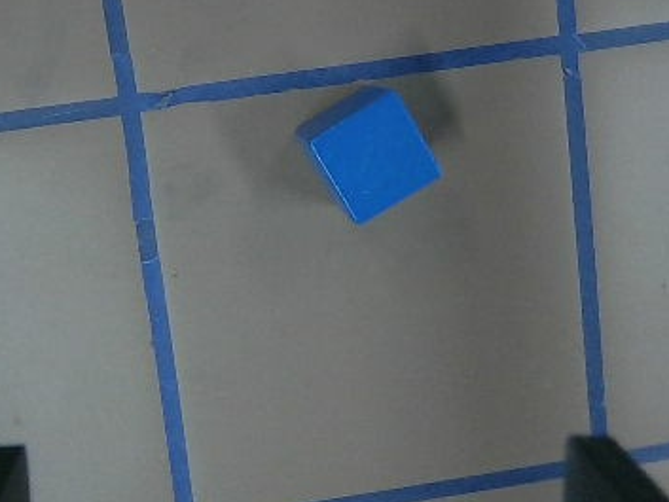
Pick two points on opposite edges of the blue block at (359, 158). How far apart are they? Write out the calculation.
Actual size ≈ 5.0 cm
Edge pixels: (326, 178), (415, 125)
Size in pixels = √((415 − 326)² + (178 − 125)²) = 104 px
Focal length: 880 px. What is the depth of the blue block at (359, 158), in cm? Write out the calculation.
Depth = focal length × actual size ÷ size in pixels = 880 × 5.0 ÷ 104 = 42.3 cm
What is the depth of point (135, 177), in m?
0.463
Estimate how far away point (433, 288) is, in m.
0.482
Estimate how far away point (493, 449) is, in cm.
49.5
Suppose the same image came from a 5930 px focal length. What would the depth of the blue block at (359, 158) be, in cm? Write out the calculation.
Depth = focal length × actual size ÷ size in pixels = 5930 × 5.0 ÷ 104 = 285.1 cm
